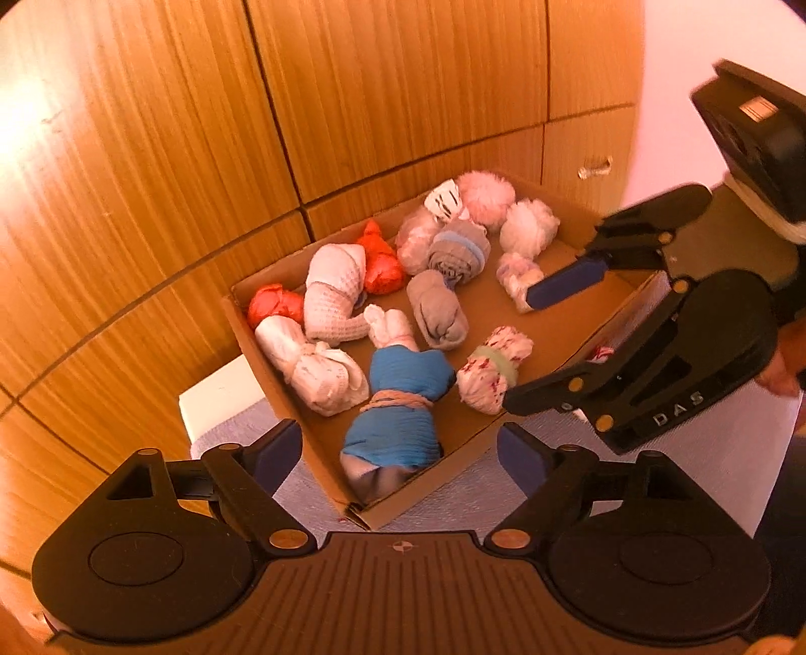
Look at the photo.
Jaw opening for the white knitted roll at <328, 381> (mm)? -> I'd estimate 36 millimetres.
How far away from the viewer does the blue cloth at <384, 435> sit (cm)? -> Roughly 18.1 centimetres.
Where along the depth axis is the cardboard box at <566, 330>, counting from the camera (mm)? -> I'd estimate 267 millimetres.
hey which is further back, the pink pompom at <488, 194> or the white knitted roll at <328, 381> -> The farther one is the pink pompom.
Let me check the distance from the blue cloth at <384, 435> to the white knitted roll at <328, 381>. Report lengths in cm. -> About 6.3 centimetres, straight-line.
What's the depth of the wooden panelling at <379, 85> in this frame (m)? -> 0.263 metres.
